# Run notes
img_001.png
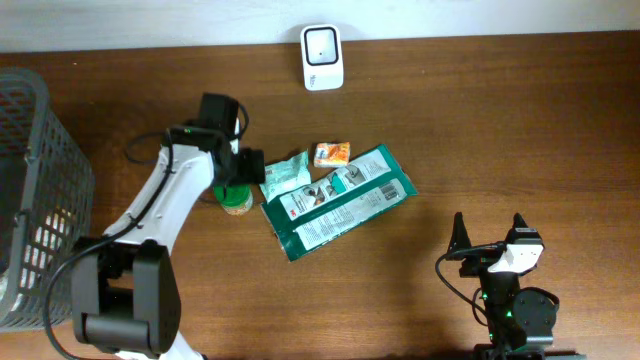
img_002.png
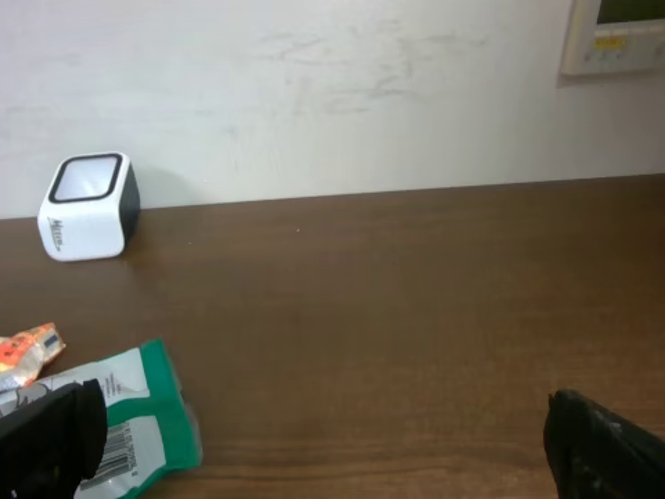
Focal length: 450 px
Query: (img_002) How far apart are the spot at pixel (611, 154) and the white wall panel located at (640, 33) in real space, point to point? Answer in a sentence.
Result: A string stretched from the spot at pixel (611, 154) to the white wall panel located at (640, 33) would measure 6.0 in.
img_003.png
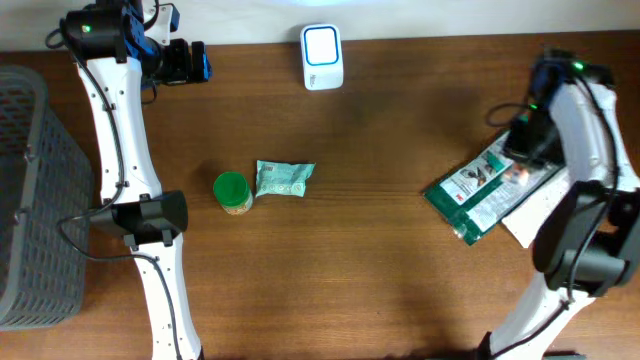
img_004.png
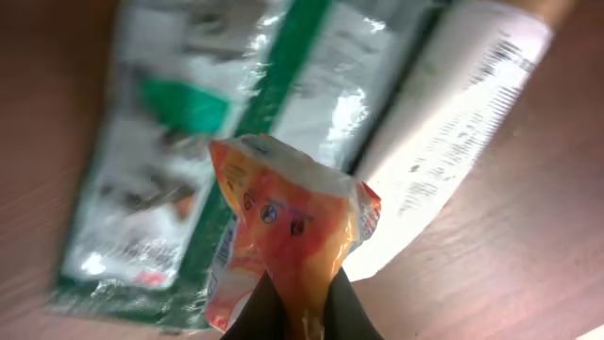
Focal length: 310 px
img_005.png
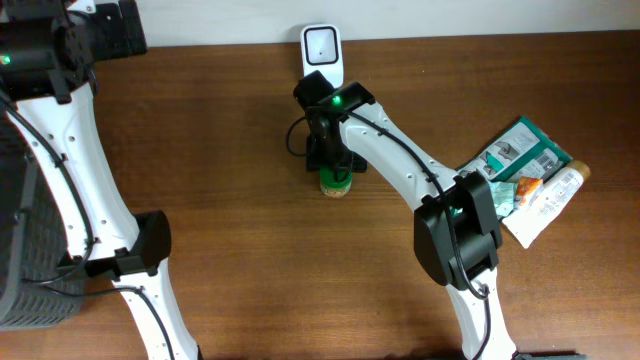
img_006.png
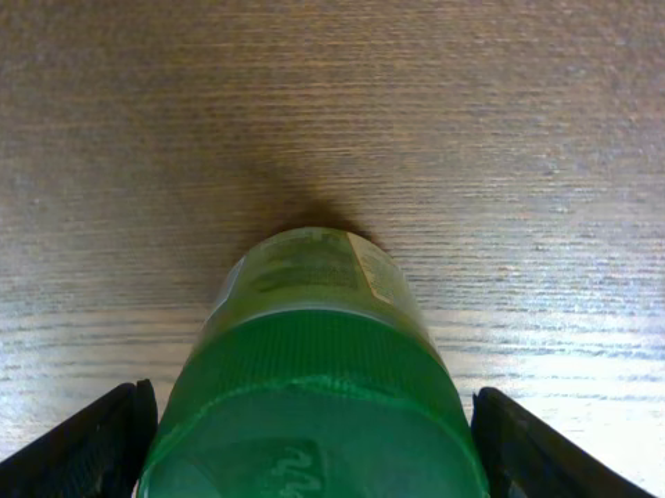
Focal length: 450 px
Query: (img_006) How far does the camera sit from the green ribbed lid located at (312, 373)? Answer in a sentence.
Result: By my estimate, the green ribbed lid located at (312, 373) is 2.9 in from the camera.
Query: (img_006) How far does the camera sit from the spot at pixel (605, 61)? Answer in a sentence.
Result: The estimated depth of the spot at pixel (605, 61) from the camera is 5.3 in.
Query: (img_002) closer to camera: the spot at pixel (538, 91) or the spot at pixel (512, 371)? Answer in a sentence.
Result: Of the two, the spot at pixel (538, 91) and the spot at pixel (512, 371), the one nearest the camera is the spot at pixel (512, 371).
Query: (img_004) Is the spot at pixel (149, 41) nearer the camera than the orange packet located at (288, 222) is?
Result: no
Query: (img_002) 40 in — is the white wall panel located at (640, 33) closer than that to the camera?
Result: yes
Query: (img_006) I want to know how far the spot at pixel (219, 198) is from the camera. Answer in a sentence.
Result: The photo places the spot at pixel (219, 198) at a depth of 5.7 in.
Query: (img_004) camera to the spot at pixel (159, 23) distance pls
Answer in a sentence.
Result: The range from the camera to the spot at pixel (159, 23) is 5.3 in.
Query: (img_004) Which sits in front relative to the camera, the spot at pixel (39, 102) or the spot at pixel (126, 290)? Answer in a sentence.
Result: From the camera's viewpoint, the closer of the spot at pixel (39, 102) and the spot at pixel (126, 290) is the spot at pixel (39, 102).
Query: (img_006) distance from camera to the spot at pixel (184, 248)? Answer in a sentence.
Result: The distance between the camera and the spot at pixel (184, 248) comes out to 5.9 in.
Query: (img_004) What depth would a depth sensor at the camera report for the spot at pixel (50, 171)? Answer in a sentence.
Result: The camera is separated from the spot at pixel (50, 171) by 6.6 in.
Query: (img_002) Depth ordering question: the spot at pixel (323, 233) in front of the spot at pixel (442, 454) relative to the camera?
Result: no
